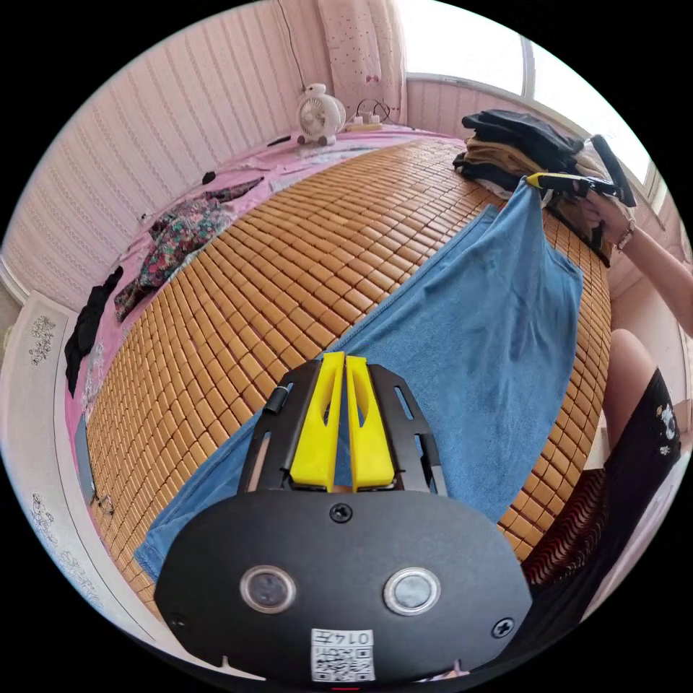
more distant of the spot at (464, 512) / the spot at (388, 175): The spot at (388, 175).
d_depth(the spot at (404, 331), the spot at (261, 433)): 5.9 inches.
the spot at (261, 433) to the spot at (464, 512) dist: 3.0 inches.
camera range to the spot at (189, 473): 7.4 inches.
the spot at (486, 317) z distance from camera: 8.3 inches.
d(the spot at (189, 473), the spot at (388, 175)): 27.2 inches.
